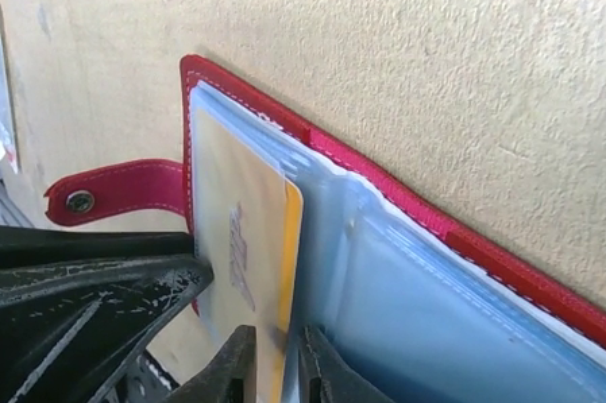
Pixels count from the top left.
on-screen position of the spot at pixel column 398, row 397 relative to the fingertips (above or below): below
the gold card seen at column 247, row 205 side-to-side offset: 8 millimeters left
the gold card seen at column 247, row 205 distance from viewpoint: 147 millimeters
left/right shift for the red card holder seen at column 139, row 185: 50 millimeters left
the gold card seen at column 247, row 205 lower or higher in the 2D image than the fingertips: higher
